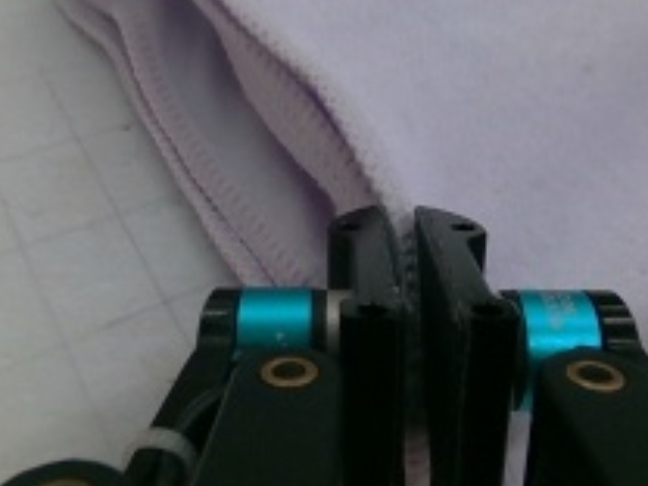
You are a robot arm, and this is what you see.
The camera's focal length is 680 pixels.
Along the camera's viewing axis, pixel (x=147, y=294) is 13 centimetres out.
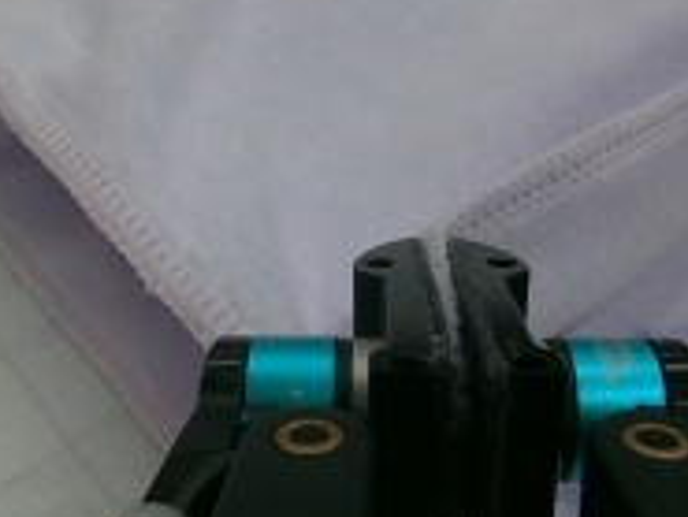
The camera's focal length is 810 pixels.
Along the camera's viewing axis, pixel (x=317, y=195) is 17 centimetres out.
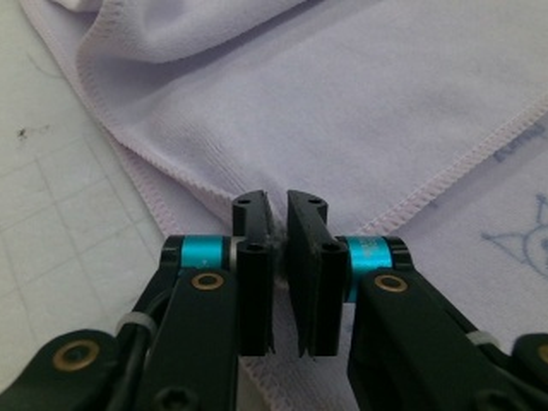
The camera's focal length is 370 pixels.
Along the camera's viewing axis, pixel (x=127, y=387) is 5 centimetres out.
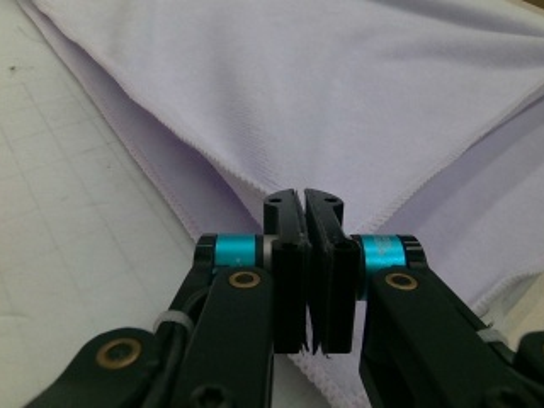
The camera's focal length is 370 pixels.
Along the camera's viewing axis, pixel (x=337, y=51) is 25 centimetres out.
